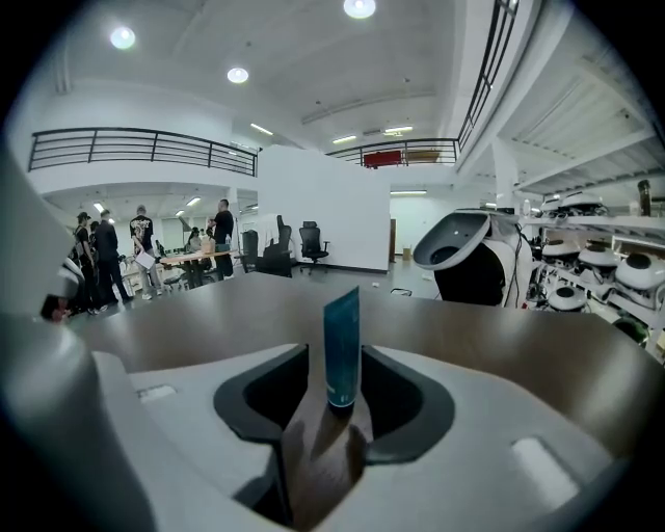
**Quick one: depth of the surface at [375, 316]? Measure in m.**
Approximately 0.27 meters

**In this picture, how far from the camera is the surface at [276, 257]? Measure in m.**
Approximately 1.90 meters

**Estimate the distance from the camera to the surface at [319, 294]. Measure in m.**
Approximately 0.37 meters

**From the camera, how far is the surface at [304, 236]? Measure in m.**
Approximately 3.47 meters

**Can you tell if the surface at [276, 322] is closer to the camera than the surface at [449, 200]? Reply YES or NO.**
YES

